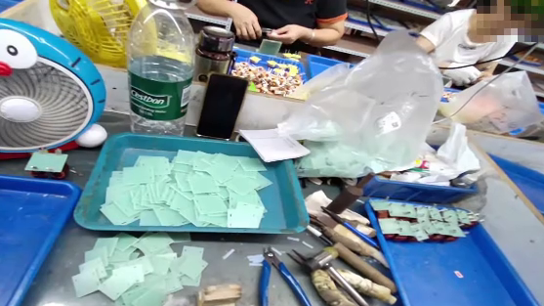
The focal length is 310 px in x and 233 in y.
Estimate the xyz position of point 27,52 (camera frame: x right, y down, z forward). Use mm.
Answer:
(-289, -156, 361)

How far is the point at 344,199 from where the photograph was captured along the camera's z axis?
1.745ft

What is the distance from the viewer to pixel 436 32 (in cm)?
136.4

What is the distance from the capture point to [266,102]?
0.658 meters

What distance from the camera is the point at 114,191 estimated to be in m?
0.455

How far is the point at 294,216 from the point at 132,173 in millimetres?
281

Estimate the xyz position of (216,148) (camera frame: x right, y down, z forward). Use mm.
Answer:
(-109, -10, 595)

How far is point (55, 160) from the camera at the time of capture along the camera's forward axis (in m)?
0.436

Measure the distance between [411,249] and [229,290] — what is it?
1.193 feet

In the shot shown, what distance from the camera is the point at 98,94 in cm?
46.1

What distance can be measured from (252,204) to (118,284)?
243 mm

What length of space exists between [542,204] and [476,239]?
1.185ft

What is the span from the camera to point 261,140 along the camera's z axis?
1.977ft

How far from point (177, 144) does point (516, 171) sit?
2.824 feet

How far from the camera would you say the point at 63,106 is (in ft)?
1.394

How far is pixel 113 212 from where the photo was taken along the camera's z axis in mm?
427

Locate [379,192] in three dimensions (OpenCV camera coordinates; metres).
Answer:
(0.210, 0.107, 0.627)

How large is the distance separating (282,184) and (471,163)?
408 millimetres

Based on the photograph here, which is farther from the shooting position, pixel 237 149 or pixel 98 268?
pixel 237 149
